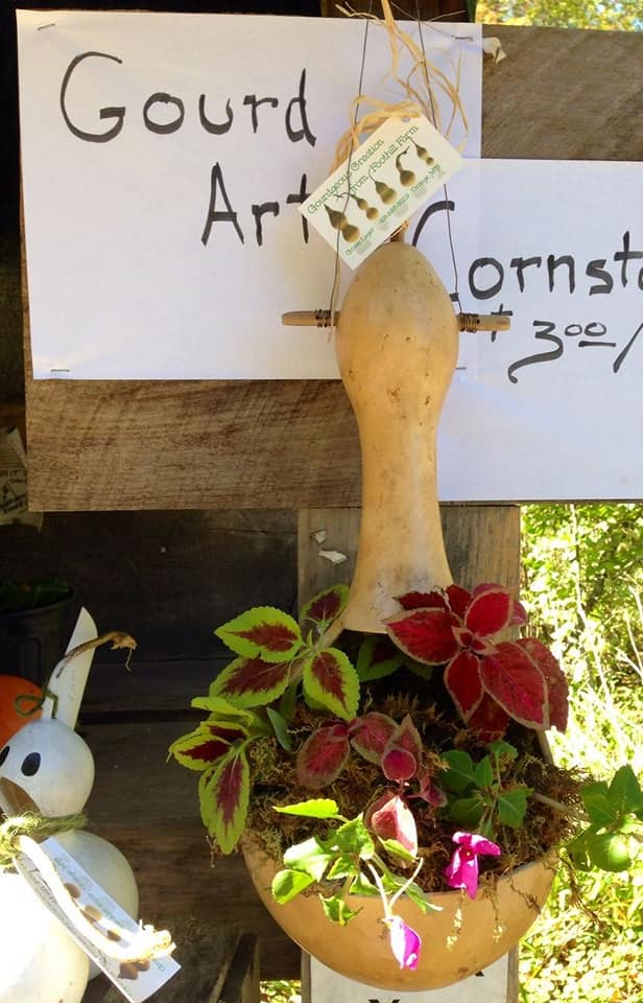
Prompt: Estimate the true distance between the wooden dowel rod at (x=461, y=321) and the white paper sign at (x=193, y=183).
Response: 7.5 inches.

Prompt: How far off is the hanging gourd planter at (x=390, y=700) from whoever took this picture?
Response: 32.5 inches.

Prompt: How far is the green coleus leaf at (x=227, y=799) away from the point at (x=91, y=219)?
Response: 14.5 inches.

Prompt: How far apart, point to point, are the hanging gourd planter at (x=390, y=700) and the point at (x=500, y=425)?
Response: 8.3 inches.

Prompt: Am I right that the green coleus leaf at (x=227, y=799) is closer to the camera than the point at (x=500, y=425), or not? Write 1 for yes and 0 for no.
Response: 1

